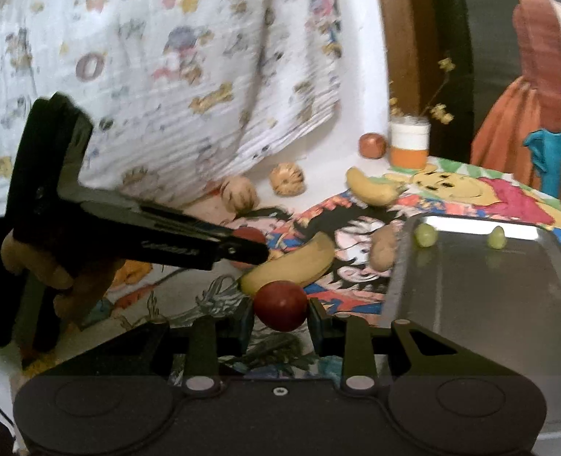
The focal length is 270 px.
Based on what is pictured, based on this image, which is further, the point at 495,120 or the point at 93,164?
the point at 495,120

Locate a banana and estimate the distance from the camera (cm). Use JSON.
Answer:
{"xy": [296, 263], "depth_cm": 21.6}

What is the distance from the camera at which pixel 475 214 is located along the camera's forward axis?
0.963ft

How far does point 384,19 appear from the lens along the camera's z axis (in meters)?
0.458

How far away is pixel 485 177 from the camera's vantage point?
16.43 inches

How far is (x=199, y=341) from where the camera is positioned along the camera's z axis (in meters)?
0.076

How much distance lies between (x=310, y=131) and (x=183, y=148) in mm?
275

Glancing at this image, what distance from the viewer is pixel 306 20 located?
1.262 feet

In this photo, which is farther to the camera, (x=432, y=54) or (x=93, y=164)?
(x=432, y=54)

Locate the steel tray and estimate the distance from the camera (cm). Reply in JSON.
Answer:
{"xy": [478, 290], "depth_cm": 18.6}

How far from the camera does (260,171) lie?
1.507ft

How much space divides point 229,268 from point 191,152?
0.576ft

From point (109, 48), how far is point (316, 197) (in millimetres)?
354

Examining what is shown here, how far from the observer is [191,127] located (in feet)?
1.069

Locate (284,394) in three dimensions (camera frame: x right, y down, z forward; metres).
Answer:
(0.001, 0.036, 0.051)

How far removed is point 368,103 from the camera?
0.601 meters

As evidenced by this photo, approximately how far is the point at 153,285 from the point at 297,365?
0.164 metres

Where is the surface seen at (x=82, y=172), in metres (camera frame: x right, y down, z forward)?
(-0.227, -0.066, 0.250)

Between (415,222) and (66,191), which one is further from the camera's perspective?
(415,222)
